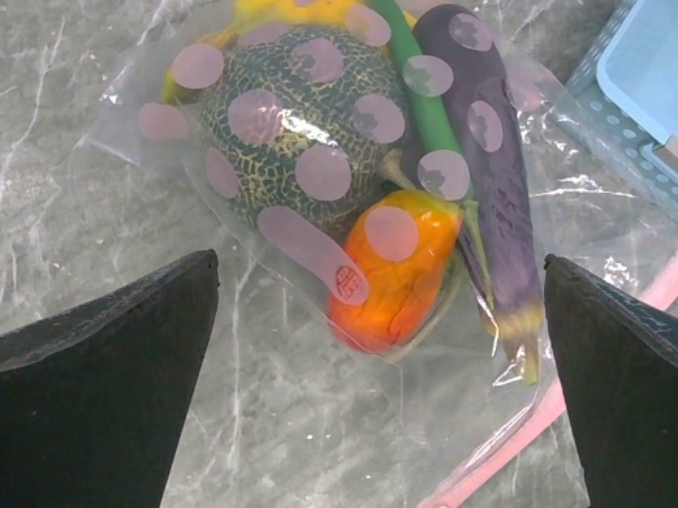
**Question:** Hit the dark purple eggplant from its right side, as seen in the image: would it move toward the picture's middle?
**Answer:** yes

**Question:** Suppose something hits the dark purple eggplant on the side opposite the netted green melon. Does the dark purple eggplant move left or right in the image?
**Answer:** left

